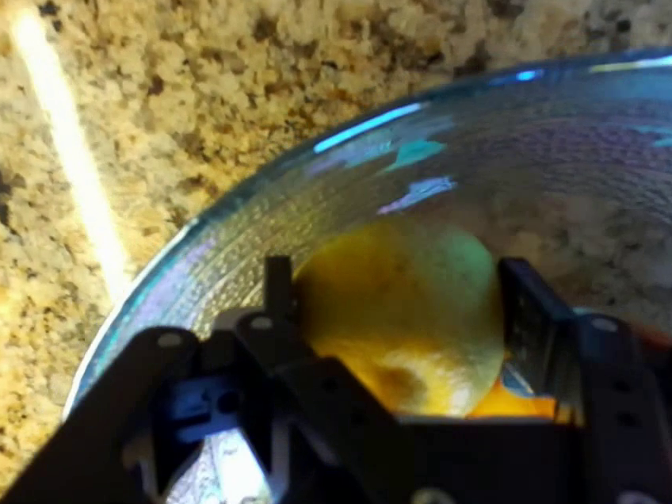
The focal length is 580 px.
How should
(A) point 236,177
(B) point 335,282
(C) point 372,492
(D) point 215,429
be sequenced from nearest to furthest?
1. (C) point 372,492
2. (D) point 215,429
3. (B) point 335,282
4. (A) point 236,177

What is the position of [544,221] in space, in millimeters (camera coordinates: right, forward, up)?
(79, 228, 12)

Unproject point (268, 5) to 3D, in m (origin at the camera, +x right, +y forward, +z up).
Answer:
(-0.024, 0.204, 0.088)

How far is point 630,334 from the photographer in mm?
127

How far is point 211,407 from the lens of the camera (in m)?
0.115

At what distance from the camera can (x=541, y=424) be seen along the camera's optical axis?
100 millimetres

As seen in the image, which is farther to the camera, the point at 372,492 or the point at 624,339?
the point at 624,339

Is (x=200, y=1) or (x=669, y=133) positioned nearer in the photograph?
(x=669, y=133)

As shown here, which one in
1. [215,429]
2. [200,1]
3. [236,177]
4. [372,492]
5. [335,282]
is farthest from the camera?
[236,177]

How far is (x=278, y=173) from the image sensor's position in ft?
0.392

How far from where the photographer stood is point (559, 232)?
0.753 ft

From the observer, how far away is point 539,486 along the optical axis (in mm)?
86

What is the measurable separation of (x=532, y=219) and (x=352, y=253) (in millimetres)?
106

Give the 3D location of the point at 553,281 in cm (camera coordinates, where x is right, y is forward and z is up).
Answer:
(8.5, 23.7, -1.2)

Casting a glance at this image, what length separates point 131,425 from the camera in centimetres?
9.0

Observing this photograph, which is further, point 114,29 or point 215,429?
point 114,29

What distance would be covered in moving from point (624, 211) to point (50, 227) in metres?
0.227

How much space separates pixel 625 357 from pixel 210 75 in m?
0.166

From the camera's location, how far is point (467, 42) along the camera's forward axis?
0.683ft

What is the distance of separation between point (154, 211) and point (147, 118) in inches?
1.49

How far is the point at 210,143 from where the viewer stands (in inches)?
8.75

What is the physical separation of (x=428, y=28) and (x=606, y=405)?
15.2 cm

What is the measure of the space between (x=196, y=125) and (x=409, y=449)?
17.1 centimetres
